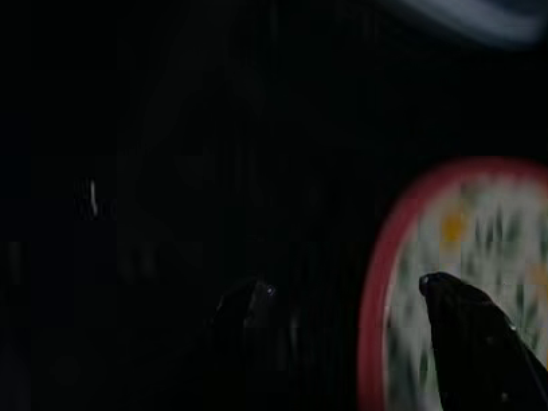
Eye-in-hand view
How far does the camera sit from the surface at (82, 374)? Answer: approximately 13.2 centimetres
Is the surface at (513, 294) more in the foreground than the surface at (505, 318)? Answer: no
Estimate the camera's range to the surface at (147, 310). Answer: approximately 14.8 centimetres
Work out how far the surface at (71, 238) is from the surface at (82, 374). Answer: approximately 3.8 centimetres
